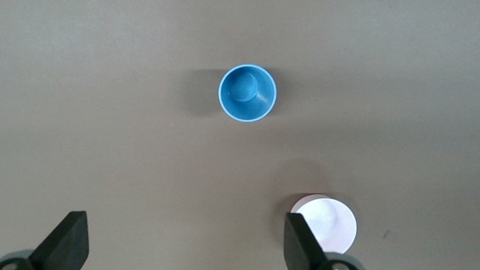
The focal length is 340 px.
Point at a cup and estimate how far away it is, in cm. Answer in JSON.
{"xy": [247, 92], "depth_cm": 57.9}
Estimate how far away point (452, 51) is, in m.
0.572
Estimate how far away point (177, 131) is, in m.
0.598
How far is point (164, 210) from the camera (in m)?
0.620
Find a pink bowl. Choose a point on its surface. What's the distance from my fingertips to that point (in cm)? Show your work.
Where the fingertips would meet: at (185, 232), depth ≈ 16.4 cm
Pink bowl: at (327, 223), depth ≈ 61.3 cm
Forward = object depth − fingertip depth = 61.3 − 16.4 = 44.9 cm
Right of the fingertips ≈ 23.2 cm
Down from the fingertips ≈ 15.4 cm
Distance = √(forward² + right² + down²) = √(44.9² + 23.2² + 15.4²) = 52.8 cm
